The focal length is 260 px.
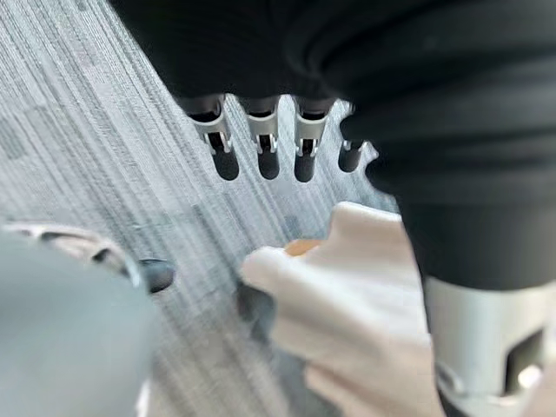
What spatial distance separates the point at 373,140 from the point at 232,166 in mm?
121

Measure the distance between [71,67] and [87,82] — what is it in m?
0.037

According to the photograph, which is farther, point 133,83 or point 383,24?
point 133,83

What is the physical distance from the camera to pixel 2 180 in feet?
1.413

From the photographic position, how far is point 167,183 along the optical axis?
538mm

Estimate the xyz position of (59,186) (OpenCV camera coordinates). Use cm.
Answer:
(-39.9, -5.4, 46.5)

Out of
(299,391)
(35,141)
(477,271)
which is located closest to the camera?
(477,271)

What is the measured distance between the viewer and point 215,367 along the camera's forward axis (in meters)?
0.552

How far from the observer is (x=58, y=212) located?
1.514 ft

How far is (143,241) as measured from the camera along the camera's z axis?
0.516 metres

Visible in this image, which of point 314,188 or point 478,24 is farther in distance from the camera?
point 314,188

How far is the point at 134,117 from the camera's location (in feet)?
1.697

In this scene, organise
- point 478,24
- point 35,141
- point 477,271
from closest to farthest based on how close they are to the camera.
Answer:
point 478,24
point 477,271
point 35,141

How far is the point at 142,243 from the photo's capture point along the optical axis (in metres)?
0.516

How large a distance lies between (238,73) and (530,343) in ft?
0.350

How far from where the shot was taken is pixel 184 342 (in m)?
0.532

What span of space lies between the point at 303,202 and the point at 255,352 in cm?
36.8

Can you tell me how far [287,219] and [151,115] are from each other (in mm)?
368

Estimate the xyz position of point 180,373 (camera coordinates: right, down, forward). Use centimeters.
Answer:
(-20.8, 31.3, 52.3)

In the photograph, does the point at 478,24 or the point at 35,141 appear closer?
the point at 478,24

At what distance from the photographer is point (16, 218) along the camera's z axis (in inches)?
17.16

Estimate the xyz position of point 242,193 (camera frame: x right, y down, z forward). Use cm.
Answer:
(-9.7, -5.4, 60.6)
